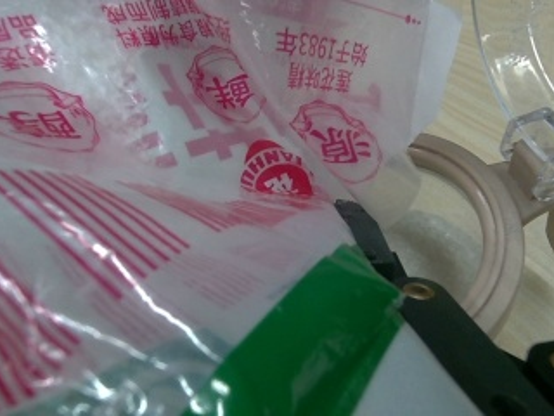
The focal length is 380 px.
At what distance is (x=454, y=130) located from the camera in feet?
0.737

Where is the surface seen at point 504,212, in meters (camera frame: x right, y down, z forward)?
(0.053, 0.001, 0.084)

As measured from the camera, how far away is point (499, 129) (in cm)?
21.3

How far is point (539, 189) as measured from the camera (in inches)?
3.23

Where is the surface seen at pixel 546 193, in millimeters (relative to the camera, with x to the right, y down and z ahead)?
(62, -3, 82)

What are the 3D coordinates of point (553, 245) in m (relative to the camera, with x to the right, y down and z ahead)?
(0.110, 0.015, 0.142)

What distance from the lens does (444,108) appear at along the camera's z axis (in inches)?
9.29

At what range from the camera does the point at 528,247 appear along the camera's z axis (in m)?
0.175

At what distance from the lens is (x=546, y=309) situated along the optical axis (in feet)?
0.526

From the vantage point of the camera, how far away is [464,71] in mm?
244

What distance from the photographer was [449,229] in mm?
196

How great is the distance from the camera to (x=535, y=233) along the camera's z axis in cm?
17.7
